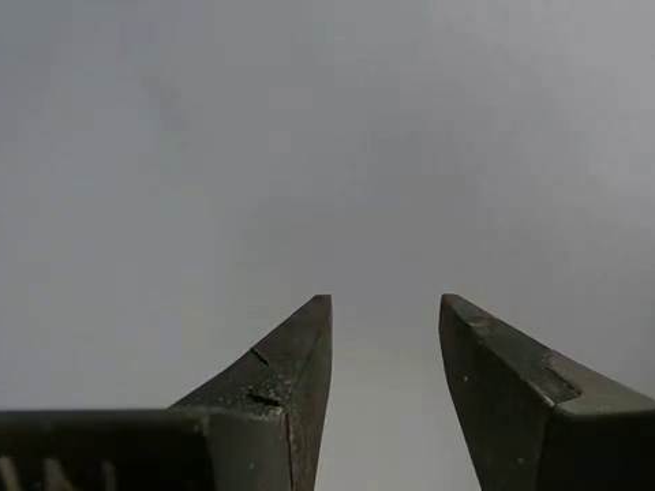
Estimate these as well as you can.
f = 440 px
Is the camera closer to the spot at pixel (564, 27) than to the spot at pixel (62, 299)? (yes/no)
Yes.
Give me the range from the camera to the spot at pixel (378, 314).
Approx. 183 mm.
Can you tell how far the spot at pixel (15, 36) is from the camera?
Approx. 190 mm.
Any idea how far the spot at pixel (62, 299) is from the spot at pixel (79, 172)?
Approx. 55 mm.
In this picture, how far from the camera is the spot at pixel (411, 404)?
Approx. 184 mm.
Give me the range from the camera to the spot at pixel (232, 360).
Approx. 190 mm.
